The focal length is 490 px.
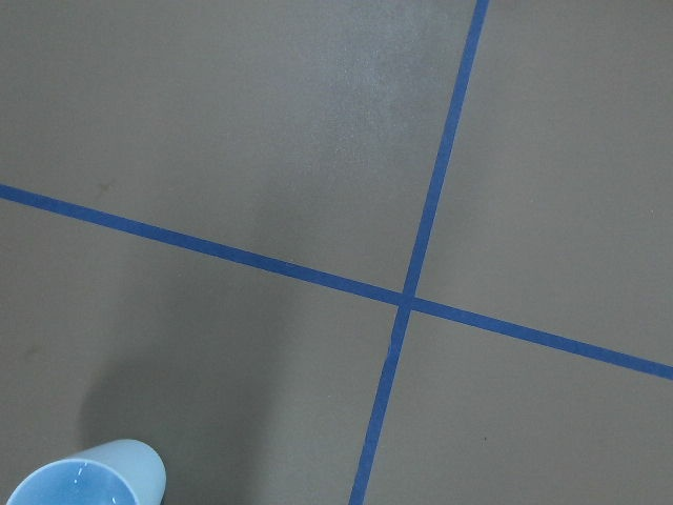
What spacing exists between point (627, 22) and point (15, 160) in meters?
0.51

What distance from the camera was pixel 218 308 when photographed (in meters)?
0.36

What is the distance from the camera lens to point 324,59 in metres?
0.39

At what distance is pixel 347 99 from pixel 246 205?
0.12m

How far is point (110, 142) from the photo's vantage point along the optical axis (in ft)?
1.22

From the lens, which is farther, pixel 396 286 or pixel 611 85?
pixel 611 85

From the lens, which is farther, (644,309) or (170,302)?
(644,309)

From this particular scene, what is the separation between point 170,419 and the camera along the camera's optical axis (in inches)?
13.84

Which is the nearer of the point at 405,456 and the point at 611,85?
the point at 405,456

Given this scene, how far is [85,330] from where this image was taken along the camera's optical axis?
0.35 metres

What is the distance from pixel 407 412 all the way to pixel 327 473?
0.241 feet

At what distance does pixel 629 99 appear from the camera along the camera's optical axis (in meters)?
0.41

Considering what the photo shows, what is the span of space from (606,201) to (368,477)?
28.8 cm

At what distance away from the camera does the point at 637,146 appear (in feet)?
1.32

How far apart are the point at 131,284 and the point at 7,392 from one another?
114mm

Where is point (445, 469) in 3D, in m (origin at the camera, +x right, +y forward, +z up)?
(0.081, 0.362, -0.164)

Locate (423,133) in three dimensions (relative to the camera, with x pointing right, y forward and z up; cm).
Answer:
(7.0, 39.1, 9.5)

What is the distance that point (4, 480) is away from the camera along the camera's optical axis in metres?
0.34

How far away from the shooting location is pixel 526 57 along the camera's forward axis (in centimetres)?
40.5

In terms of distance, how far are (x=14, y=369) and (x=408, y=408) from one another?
0.946 feet

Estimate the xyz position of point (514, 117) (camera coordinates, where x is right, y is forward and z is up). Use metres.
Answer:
(0.146, 0.398, 0.110)
